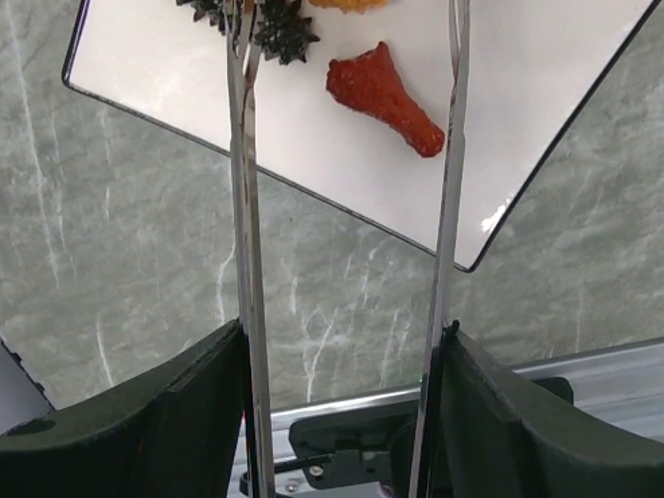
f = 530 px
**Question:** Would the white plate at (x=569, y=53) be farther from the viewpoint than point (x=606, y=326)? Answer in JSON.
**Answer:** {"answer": false}

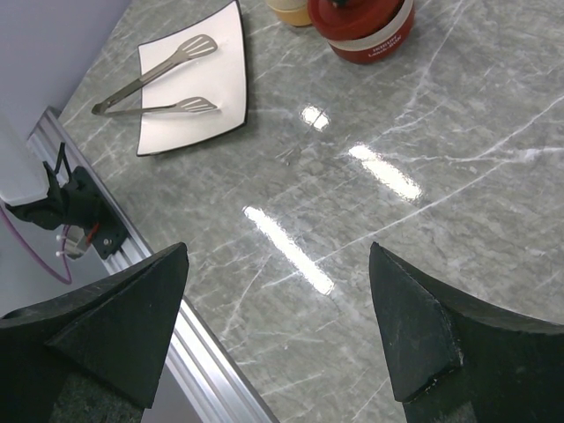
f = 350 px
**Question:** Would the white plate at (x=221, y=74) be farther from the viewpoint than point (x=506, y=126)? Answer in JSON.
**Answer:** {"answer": true}

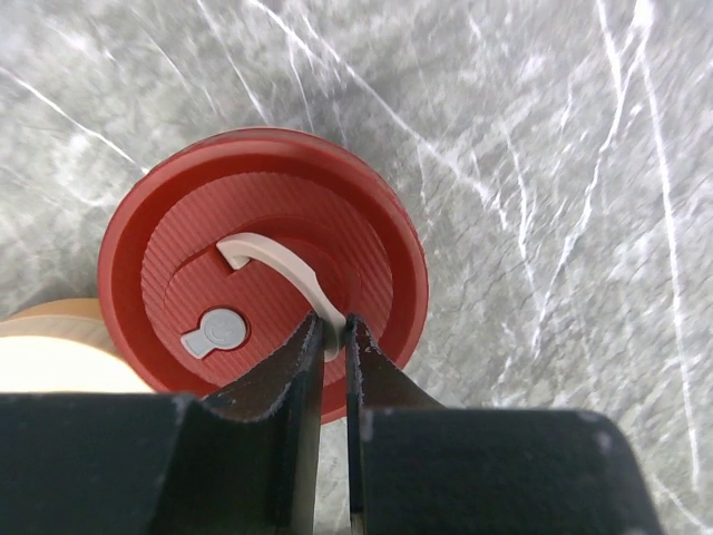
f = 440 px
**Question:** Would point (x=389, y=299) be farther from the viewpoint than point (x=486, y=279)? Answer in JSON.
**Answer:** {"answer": false}

